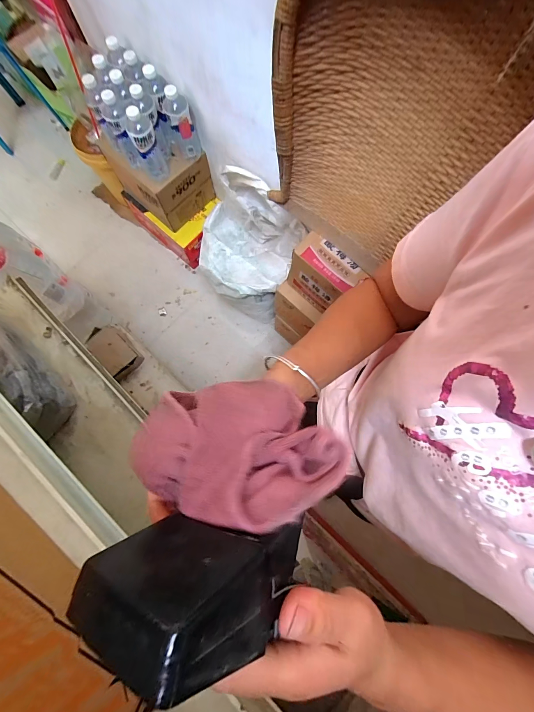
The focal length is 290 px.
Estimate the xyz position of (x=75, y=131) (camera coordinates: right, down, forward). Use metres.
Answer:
(-0.891, -1.044, 1.350)

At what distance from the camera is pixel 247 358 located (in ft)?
4.707

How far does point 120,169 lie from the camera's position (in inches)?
47.02

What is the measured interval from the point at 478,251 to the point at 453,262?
0.083 ft

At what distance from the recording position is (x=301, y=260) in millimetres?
820

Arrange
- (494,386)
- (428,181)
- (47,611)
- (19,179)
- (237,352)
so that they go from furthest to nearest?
(19,179) > (237,352) > (428,181) > (47,611) > (494,386)

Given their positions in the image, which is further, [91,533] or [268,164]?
[268,164]

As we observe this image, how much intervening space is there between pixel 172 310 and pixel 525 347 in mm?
1505

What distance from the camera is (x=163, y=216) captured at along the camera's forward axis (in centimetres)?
127.8

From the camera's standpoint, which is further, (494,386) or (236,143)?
(236,143)

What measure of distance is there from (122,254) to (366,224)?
4.301 ft

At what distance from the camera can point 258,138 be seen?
86.7 cm

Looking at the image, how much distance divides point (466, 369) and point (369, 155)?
1.932 ft

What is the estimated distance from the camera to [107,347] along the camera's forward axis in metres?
1.244

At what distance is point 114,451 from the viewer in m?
0.710

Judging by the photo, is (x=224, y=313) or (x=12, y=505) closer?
(x=12, y=505)

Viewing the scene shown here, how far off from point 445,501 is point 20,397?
72.1 cm

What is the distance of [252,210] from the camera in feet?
3.628

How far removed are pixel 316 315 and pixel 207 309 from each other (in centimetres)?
69.3

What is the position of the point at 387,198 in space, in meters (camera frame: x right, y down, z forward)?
(0.263, -0.341, 0.630)

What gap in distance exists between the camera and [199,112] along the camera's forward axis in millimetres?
996

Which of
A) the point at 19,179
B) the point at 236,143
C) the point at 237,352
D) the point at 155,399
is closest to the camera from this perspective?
the point at 236,143

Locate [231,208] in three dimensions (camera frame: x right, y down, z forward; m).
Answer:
(-0.153, -0.630, 1.238)
